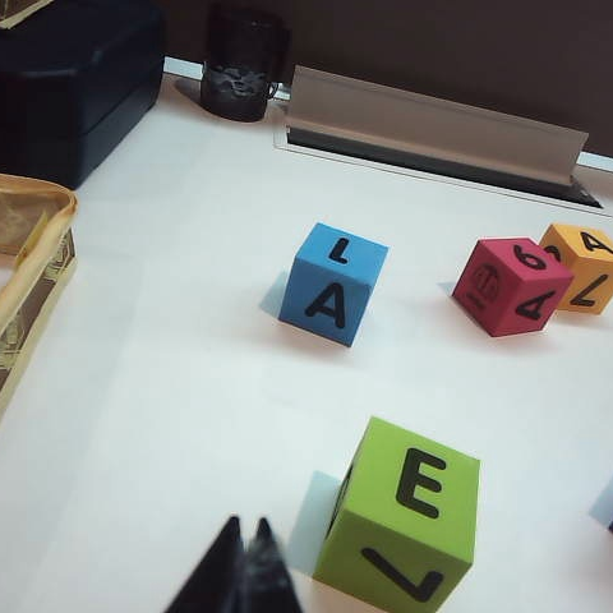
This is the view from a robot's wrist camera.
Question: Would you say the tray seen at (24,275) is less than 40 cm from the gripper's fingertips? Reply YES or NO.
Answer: YES.

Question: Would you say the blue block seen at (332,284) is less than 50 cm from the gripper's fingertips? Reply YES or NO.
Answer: YES.

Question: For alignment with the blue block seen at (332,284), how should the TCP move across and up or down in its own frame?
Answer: Right by 2.4 cm; down by 7.6 cm.

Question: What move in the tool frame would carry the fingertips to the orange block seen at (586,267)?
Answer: Right by 22.2 cm; down by 10.9 cm; forward by 34.1 cm.

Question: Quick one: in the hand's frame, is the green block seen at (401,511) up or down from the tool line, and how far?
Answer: Down by 9.0 cm.

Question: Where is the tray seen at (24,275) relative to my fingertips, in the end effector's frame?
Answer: Left by 12.6 cm; down by 4.2 cm; forward by 18.5 cm.

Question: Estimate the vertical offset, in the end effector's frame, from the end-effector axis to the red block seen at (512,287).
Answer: Down by 10.0 cm.

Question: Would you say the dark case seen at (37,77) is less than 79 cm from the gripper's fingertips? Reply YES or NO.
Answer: YES.

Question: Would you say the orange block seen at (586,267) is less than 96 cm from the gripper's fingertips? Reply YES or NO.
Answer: YES.

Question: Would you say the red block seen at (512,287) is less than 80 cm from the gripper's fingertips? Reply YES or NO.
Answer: YES.

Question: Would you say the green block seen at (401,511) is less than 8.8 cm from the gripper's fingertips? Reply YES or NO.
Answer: NO.

